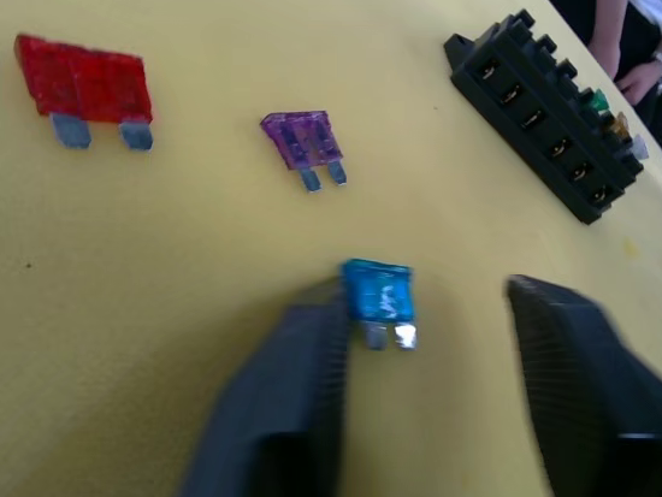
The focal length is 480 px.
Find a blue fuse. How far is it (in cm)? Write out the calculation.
Location: (377, 294)
Opposite edges: (375, 262), (382, 348)
Size in the image = √((382 - 375)² + (348 - 262)²) = 86 px
True size ≈ 1.9 cm
Depth = focal length × true size / size in the image = 480 × 1.9 / 86 = 10.6 cm
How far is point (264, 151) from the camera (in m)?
0.106
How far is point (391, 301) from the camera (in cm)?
10.3
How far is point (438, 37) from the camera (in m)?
0.219
